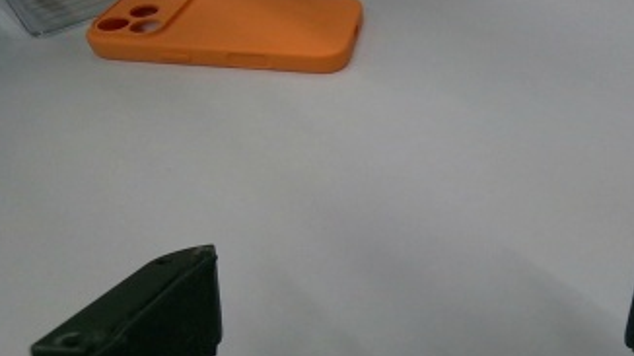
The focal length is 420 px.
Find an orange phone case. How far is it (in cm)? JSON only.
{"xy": [226, 30], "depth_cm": 23.8}
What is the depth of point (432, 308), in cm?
14.4
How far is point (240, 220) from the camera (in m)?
0.17
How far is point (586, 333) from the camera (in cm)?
13.7
